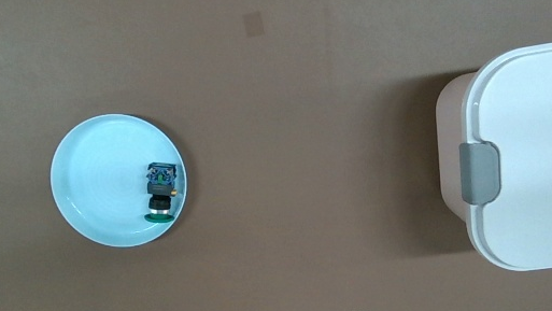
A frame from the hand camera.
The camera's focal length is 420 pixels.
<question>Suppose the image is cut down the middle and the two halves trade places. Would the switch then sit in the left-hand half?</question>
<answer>No</answer>
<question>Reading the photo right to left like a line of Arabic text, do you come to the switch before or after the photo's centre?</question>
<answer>After</answer>
